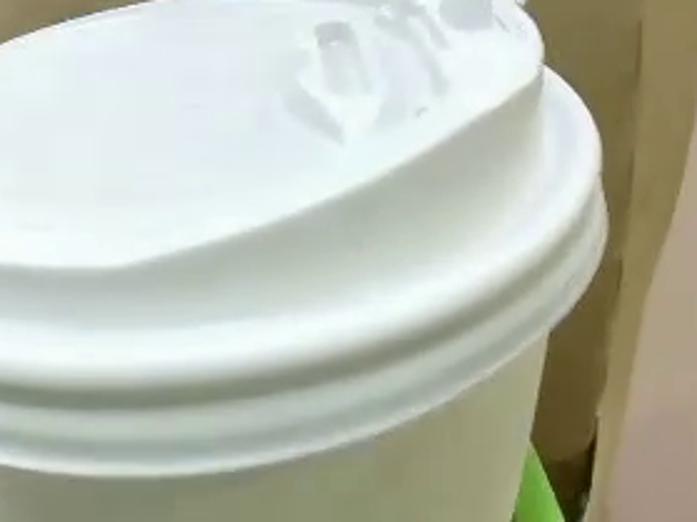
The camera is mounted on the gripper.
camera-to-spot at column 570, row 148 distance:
0.084 m
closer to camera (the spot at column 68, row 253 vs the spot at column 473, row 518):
the spot at column 68, row 253
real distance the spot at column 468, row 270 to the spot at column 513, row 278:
0.004 m
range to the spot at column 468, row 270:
0.071 m
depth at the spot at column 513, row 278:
0.072 m
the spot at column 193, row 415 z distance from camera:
0.065 m
